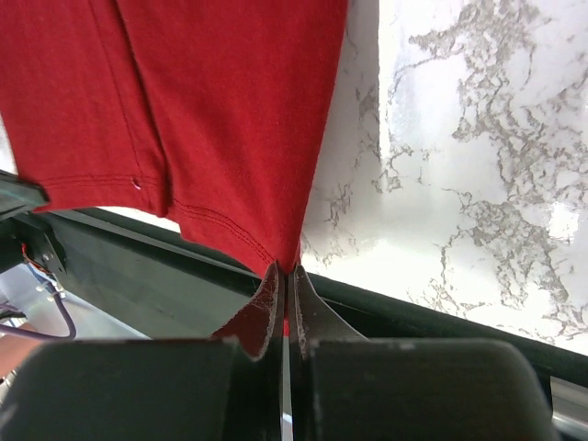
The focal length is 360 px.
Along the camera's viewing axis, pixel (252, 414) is 2 inches out.
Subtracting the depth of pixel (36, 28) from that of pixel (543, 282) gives -3 inches.
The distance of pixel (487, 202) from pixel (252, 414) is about 4 inches.
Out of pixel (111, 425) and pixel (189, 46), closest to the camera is pixel (111, 425).
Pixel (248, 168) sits 7 inches from the camera.
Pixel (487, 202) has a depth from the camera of 5 inches.
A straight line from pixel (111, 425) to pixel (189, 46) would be 7 inches long.
